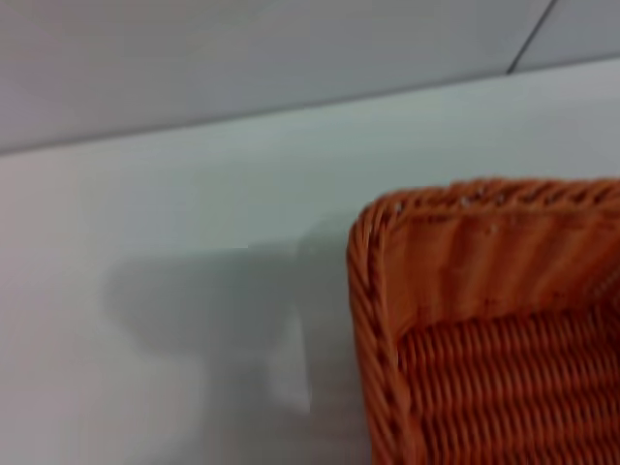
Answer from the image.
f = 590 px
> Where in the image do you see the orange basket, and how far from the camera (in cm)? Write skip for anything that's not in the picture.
(466, 321), 35.5 cm
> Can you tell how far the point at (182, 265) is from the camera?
35.2 cm.
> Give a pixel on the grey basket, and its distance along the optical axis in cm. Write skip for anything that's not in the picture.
skip
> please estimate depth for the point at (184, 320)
33.7 cm.
